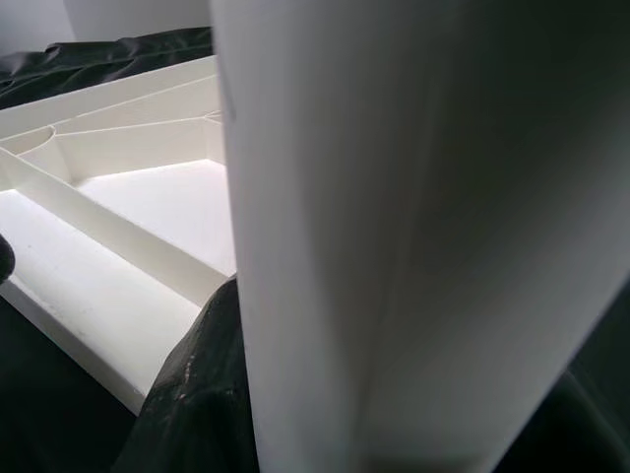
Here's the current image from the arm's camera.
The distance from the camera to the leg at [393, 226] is 5.2 cm.
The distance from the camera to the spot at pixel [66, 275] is 17.5 cm.
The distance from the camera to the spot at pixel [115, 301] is 16.3 cm.
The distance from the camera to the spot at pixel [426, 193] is 5.0 cm.
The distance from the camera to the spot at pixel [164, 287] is 16.9 cm.
